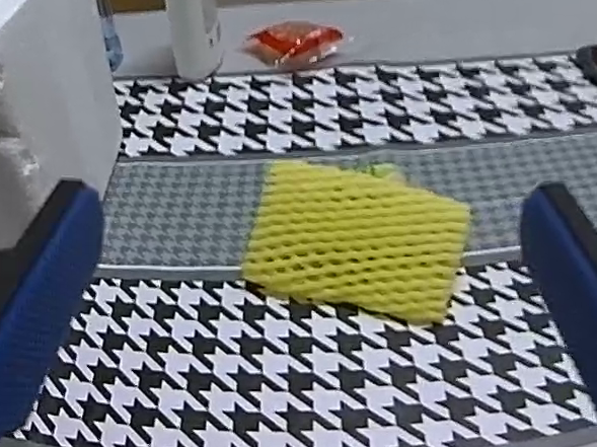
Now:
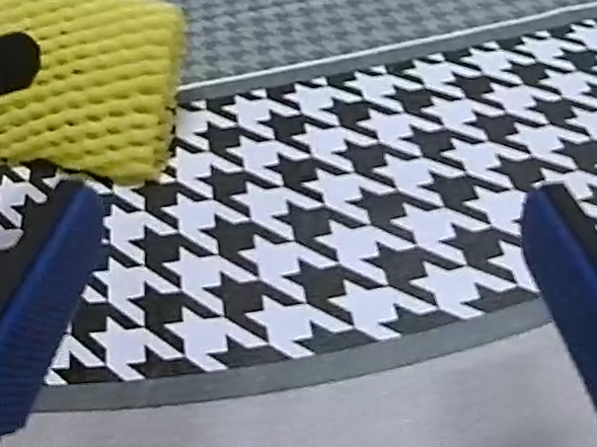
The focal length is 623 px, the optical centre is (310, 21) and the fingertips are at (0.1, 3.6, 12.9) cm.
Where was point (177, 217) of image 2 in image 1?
[461, 348]
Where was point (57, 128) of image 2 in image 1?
[369, 282]
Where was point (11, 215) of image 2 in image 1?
[328, 342]
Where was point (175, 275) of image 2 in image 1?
[467, 386]
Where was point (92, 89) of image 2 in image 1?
[402, 258]
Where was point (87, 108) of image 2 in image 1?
[397, 271]
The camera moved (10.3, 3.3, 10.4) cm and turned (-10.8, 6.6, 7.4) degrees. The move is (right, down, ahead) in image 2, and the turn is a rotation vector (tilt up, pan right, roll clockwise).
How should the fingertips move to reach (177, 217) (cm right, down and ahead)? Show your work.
In image 1: (461, 348)
Lens distortion: too large to triangulate
Depth by eye ≈ 19.9 cm
Right of the camera ≈ -4.5 cm
Down from the camera ≈ 6.6 cm
From the fingertips = (right, down, depth) − fingertips = (-4.5, 6.6, 19.9) − (0.1, 3.6, 12.9) = (-4.6, 3.0, 7.0) cm
Between the fingers? no
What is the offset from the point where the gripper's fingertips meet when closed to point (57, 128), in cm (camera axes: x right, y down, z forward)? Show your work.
In image 1: (369, 282)
Lens distortion: too large to triangulate
Depth by eye ≈ 21.8 cm
Right of the camera ≈ -9.5 cm
Down from the camera ≈ 4.0 cm
From the fingertips = (right, down, depth) − fingertips = (-9.5, 4.0, 21.8) − (0.1, 3.6, 12.9) = (-9.6, 0.4, 8.9) cm
Between the fingers? no
